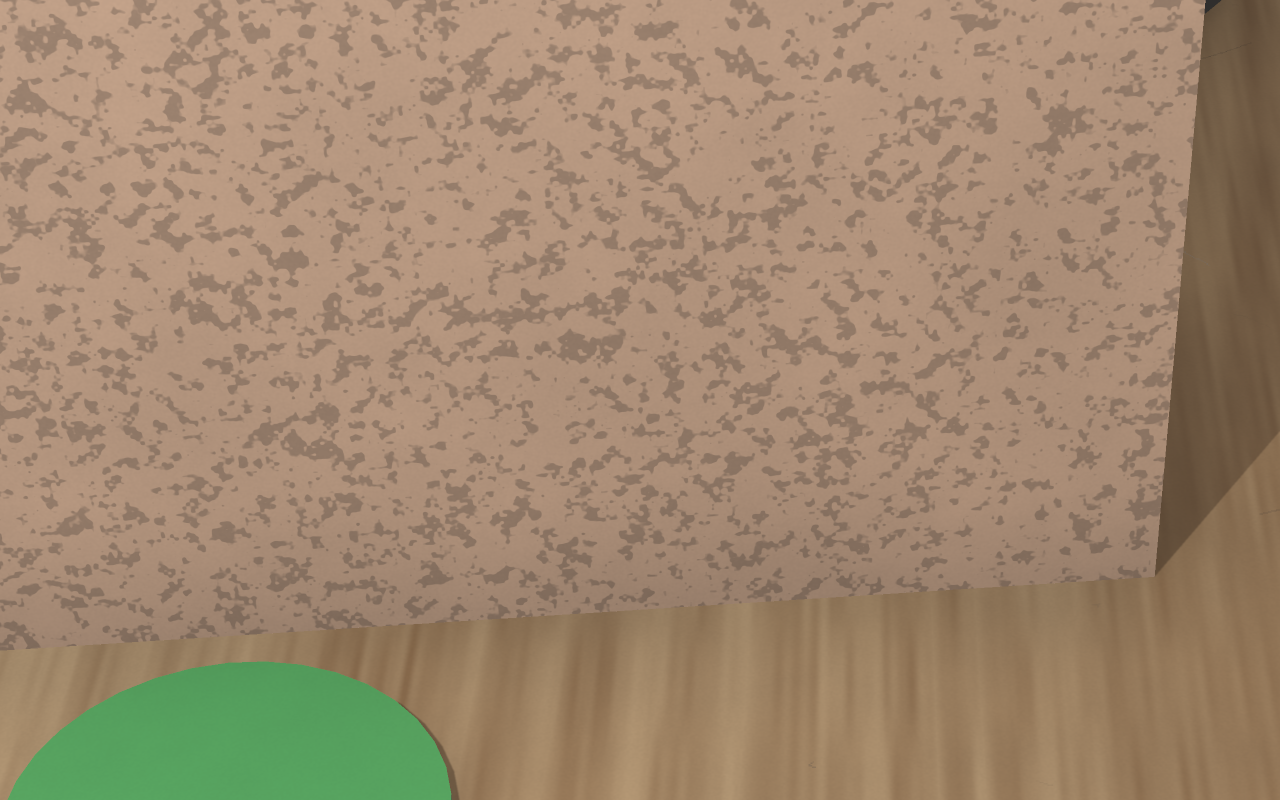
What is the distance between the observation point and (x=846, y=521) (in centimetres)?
64.8

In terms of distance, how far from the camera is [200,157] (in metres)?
0.583

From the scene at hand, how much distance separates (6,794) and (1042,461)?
0.230 metres

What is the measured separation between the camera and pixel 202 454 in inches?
24.72

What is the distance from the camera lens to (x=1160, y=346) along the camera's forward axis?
624 mm

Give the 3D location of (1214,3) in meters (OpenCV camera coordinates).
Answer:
(0.164, -0.113, 0.850)

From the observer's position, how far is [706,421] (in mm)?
630

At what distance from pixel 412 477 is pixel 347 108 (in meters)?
0.093

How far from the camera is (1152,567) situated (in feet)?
2.169

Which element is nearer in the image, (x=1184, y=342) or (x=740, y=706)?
(x=740, y=706)

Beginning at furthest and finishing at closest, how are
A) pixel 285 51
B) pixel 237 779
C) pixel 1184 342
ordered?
1. pixel 1184 342
2. pixel 237 779
3. pixel 285 51

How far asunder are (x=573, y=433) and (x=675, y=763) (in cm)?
7.2

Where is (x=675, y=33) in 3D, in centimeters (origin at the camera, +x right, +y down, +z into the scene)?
(0.7, -7.0, 57.2)

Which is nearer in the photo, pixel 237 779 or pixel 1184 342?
pixel 237 779

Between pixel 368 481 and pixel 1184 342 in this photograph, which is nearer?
pixel 368 481

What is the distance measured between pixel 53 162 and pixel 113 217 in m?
0.017

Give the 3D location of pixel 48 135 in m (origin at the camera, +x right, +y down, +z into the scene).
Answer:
(-0.115, -0.051, 0.578)

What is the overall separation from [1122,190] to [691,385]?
0.321ft

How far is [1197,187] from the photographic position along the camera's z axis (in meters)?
0.785

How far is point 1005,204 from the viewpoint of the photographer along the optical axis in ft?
1.968

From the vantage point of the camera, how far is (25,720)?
64.0 cm

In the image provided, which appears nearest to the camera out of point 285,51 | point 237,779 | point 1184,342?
point 285,51

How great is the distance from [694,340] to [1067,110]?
0.297 ft
